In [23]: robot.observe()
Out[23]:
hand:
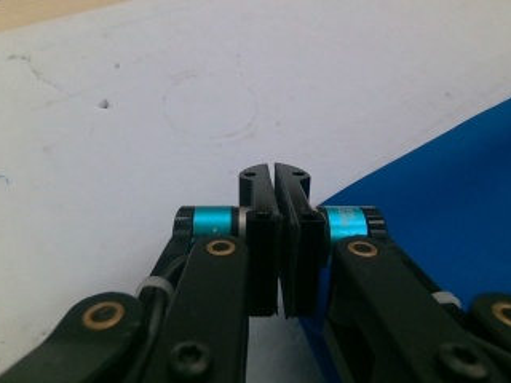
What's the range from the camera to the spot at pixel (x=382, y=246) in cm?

~7.7 cm

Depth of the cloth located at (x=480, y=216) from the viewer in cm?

~15.9 cm

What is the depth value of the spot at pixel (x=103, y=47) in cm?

~20.4 cm

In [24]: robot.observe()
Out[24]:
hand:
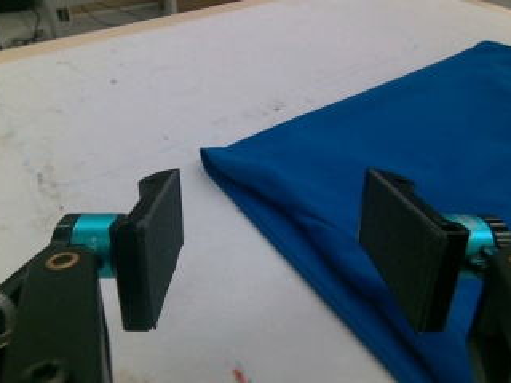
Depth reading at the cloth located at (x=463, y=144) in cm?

~26.7 cm

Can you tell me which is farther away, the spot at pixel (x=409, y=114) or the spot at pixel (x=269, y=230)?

The spot at pixel (x=409, y=114)

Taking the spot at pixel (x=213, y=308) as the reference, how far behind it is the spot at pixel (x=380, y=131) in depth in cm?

~10.3 cm

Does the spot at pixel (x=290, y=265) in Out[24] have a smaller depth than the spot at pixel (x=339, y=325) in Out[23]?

Nope

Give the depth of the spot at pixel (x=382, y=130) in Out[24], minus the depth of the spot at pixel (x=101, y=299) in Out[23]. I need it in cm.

20.8 cm

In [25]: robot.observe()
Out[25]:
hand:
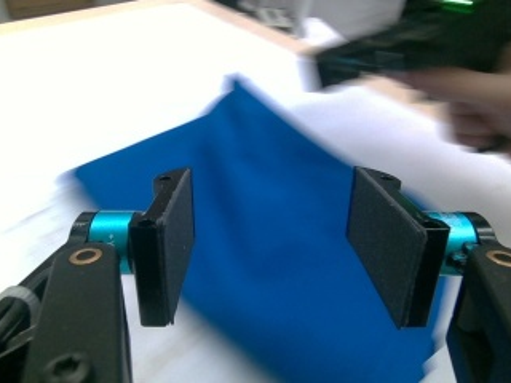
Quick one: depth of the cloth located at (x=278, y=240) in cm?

~22.3 cm

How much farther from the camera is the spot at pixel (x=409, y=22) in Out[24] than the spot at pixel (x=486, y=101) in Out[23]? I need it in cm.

24.2 cm

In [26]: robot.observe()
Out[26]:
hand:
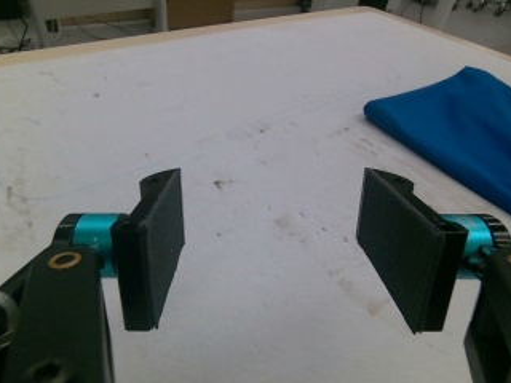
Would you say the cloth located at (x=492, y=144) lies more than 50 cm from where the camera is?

Nope

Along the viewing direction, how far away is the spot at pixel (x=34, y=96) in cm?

~28.6 cm

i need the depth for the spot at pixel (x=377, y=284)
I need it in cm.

~18.9 cm

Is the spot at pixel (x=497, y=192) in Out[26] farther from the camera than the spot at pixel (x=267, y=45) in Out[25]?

Nope

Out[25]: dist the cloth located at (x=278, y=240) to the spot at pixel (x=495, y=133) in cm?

~16.7 cm

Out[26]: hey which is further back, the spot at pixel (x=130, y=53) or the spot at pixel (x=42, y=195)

The spot at pixel (x=130, y=53)

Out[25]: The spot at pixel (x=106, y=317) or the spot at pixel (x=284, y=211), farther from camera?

The spot at pixel (x=284, y=211)

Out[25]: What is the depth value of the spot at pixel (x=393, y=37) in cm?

~22.6 cm

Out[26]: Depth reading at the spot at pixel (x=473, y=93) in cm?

~36.5 cm

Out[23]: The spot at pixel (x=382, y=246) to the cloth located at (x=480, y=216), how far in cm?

~11.0 cm

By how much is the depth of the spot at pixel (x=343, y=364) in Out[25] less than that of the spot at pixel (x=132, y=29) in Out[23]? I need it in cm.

4.3 cm

